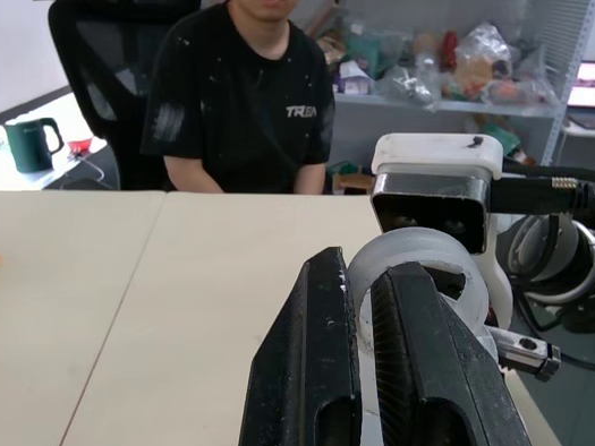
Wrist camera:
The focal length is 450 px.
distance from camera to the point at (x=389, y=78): 1.524 meters
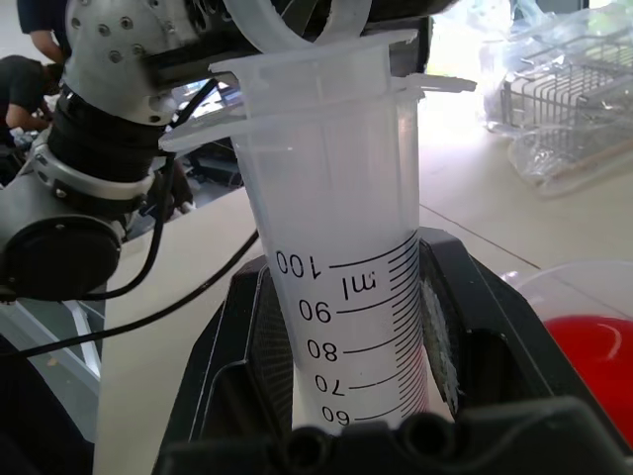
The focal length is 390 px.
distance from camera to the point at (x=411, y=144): 0.071 meters
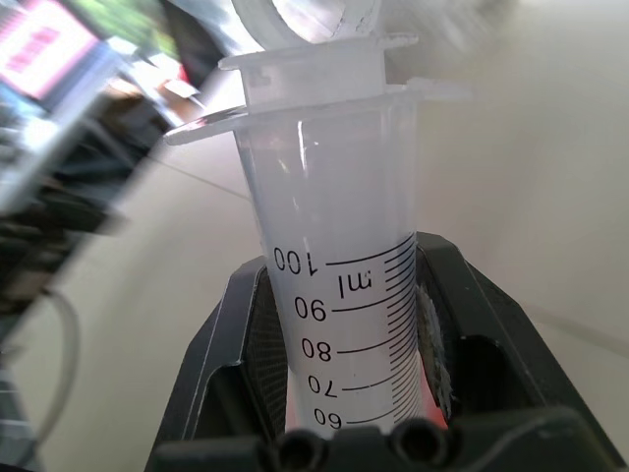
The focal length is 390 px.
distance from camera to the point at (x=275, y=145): 0.067 meters
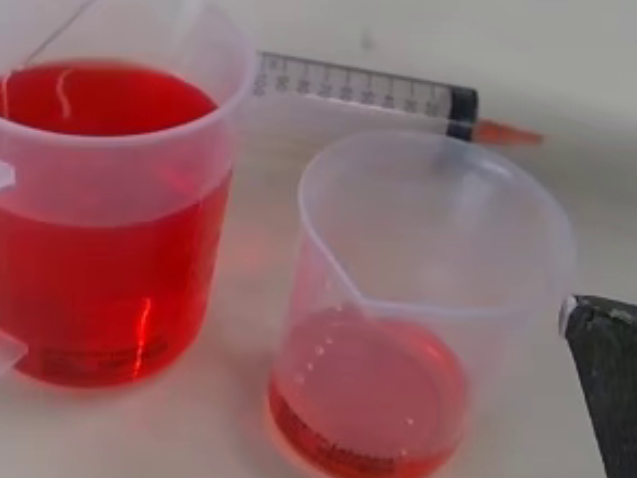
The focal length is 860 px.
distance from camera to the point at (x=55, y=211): 0.219 meters
